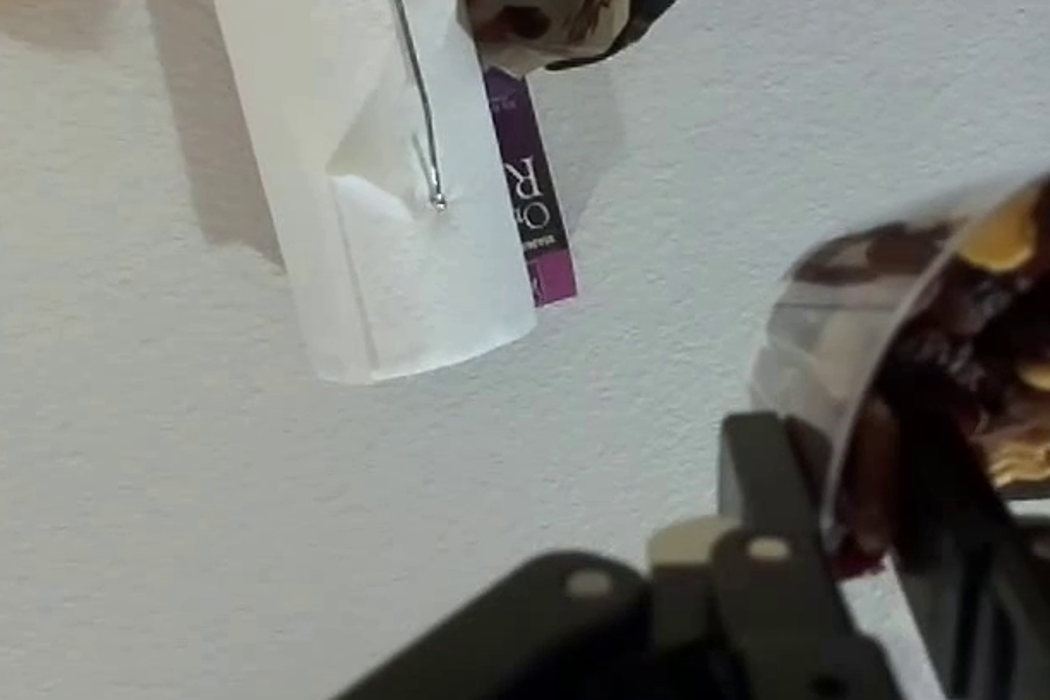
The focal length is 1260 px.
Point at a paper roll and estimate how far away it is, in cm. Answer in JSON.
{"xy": [410, 277], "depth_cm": 73.9}
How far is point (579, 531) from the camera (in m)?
1.018
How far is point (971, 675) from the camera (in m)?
0.135
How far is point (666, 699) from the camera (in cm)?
12.1
